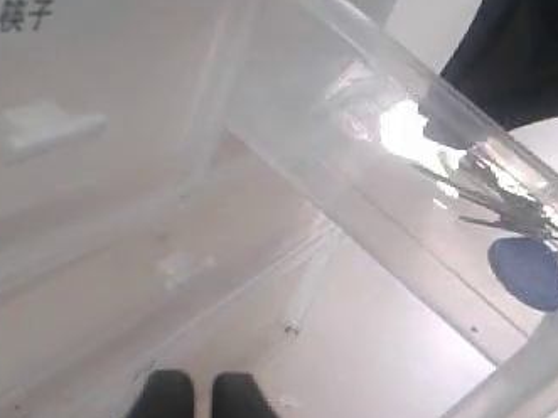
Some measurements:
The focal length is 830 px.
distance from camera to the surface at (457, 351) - 46.2 cm
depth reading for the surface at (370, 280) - 49.7 cm
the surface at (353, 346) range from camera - 43.1 cm
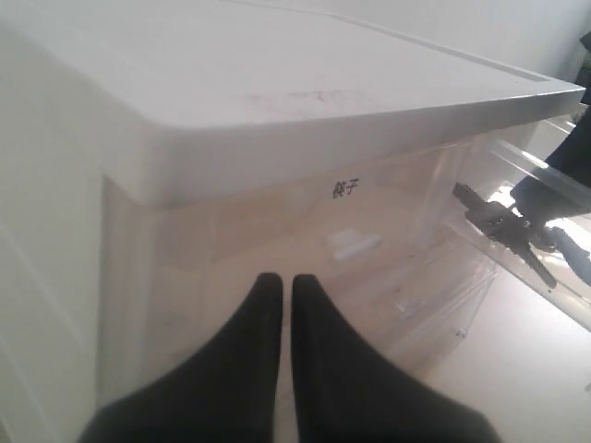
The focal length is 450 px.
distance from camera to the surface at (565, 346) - 41.0 cm
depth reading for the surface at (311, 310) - 9.2 cm
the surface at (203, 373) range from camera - 7.0 cm
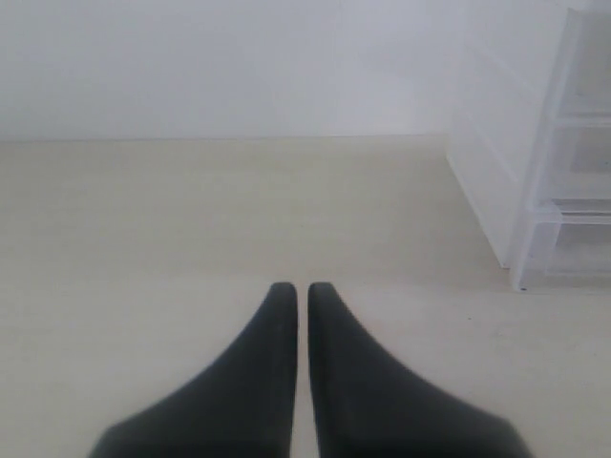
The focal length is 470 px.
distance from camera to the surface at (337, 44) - 50.6 cm
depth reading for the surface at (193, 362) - 29.3 cm
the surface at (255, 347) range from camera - 8.4 cm
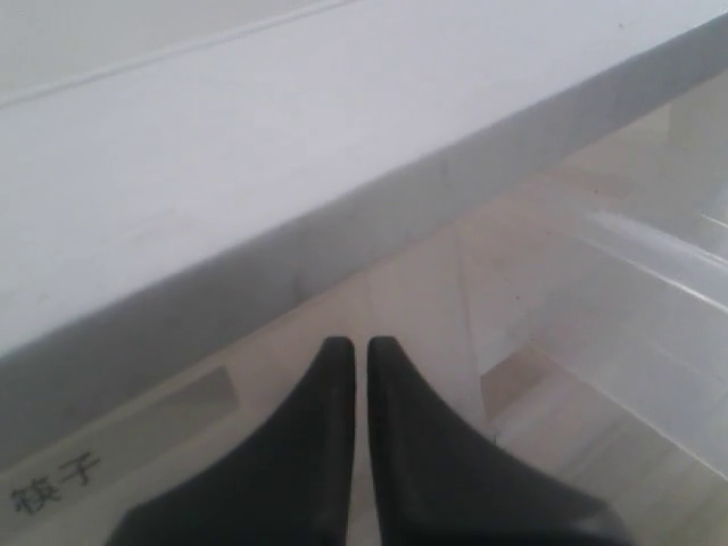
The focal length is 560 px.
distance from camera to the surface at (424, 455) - 6.9 cm
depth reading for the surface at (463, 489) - 5.9 cm
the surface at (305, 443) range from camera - 7.5 cm
